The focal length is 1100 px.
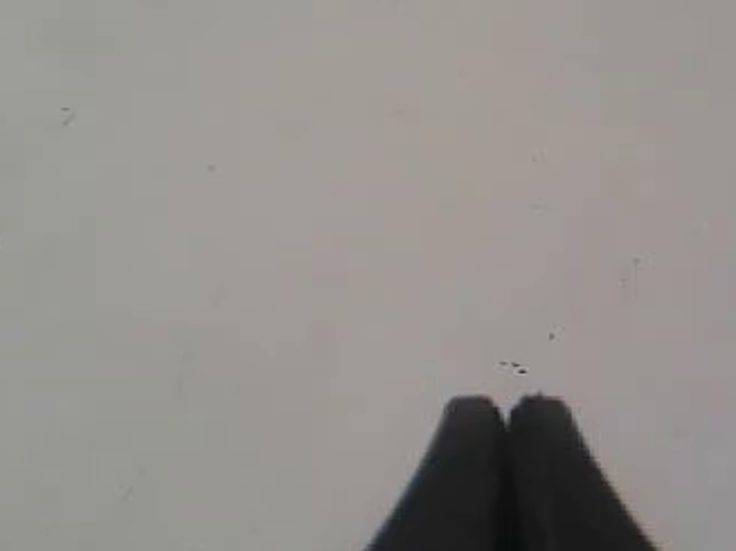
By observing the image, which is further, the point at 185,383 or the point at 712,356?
the point at 185,383

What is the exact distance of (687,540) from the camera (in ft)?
0.885

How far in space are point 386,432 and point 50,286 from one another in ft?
0.472

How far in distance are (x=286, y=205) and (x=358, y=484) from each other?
13.4 centimetres

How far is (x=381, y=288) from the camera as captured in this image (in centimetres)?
36.1

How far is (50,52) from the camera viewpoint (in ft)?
1.749

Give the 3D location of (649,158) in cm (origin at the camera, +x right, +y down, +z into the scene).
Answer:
(10.0, -4.1, 38.6)

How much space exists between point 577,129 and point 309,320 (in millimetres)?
129

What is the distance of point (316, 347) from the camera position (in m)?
0.346

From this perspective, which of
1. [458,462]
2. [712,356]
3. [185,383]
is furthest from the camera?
[185,383]

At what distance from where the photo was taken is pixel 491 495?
0.094 m

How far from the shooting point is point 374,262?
1.222ft

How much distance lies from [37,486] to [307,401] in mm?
76

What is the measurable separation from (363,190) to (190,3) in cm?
19.7

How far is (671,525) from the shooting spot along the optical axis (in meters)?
0.274

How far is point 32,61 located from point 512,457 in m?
0.475

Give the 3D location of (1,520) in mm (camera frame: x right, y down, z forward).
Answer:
(-97, 65, 320)

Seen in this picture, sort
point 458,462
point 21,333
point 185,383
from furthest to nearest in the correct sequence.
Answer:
point 21,333 → point 185,383 → point 458,462

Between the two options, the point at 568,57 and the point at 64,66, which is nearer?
the point at 568,57

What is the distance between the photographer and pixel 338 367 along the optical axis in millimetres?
338

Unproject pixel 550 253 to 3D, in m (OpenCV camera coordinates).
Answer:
(0.059, -0.007, 0.358)

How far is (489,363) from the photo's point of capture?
12.87 inches

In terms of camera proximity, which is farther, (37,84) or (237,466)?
(37,84)
